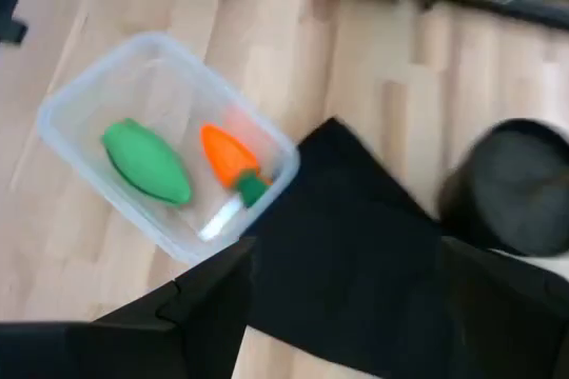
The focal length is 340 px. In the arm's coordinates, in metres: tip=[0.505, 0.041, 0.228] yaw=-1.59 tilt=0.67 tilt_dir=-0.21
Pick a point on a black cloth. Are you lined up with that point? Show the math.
Black cloth: pixel (354, 262)
Where the gripper would land if lowered straight down: (297, 278)
Error right in the image ~ 0.054 m
Error up in the image ~ 0.016 m
Image right, in the arm's axes = (cos(yaw), sin(yaw)) = (cos(-1.59), sin(-1.59)) = (-0.019, -1.000)
Image up, in the arm's axes = (-sin(yaw), cos(yaw)) = (1.000, -0.019)
Move = error right * image right + error up * image up = 0.054 * (-0.019, -1.000) + 0.016 * (1.000, -0.019) = (0.015, -0.054) m
Goal = tip + move = (0.505, 0.041) + (0.015, -0.054) = (0.520, -0.013) m
Length of the move = sqrt(0.015**2 + (-0.054)**2) = 0.056 m
Lined up (within 0.02 m)? 0.056 >= 0.02, so no
